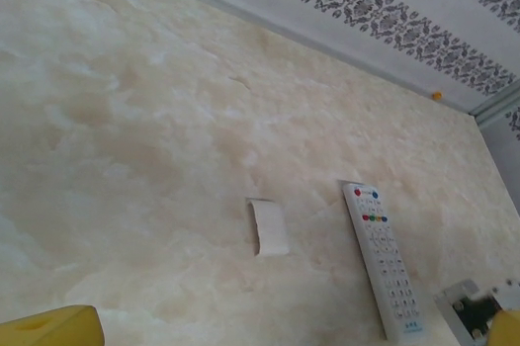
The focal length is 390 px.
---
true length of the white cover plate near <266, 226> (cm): 5.6
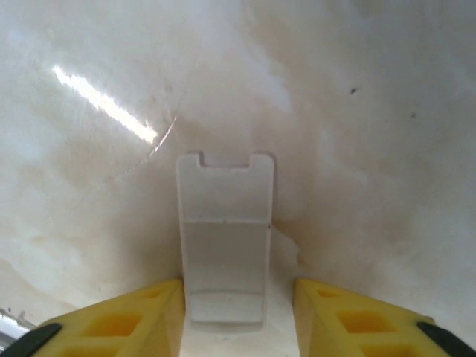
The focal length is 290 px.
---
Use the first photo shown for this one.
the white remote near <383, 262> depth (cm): 41.7
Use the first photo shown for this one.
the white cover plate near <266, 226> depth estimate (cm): 37.0
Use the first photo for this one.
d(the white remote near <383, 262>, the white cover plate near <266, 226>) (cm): 13.8
